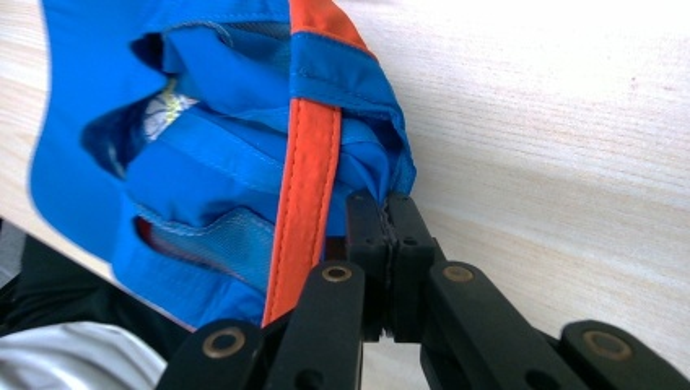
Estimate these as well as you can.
Looking at this photo, what's the depth of the spot at pixel (555,148)?

0.130 meters

Can you measure the spot at pixel (458,17) to the orange strap at (305,187)?

0.100 meters

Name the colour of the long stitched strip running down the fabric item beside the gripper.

The strip is orange.

In this picture, how far from the camera is the spot at pixel (217,200)?

0.143 meters

what depth is the orange strap at (305,187) at

0.102 meters

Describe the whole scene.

A crumpled blue fabric item with orange trim lies on a light wood-grain surface, with the closed jaws of a black gripper at its edge. Some white and dark fabric is visible in the bottom left corner.

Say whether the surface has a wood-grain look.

Yes, it does.

